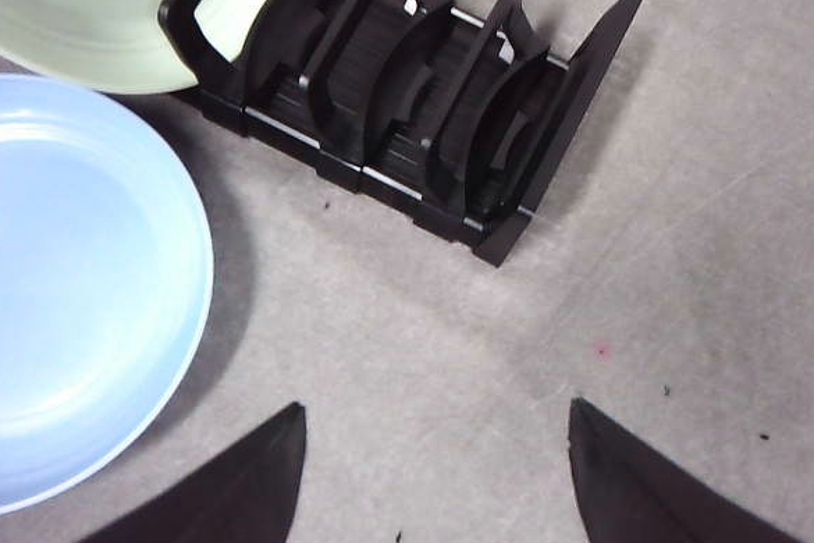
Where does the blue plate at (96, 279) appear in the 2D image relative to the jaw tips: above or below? above
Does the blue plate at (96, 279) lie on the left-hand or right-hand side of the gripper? left
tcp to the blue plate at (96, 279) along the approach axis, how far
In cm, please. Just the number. 17.3
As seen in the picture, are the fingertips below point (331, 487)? no
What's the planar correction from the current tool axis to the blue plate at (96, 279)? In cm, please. left 16.1, down 3.9
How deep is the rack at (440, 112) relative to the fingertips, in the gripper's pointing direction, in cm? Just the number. 15.9
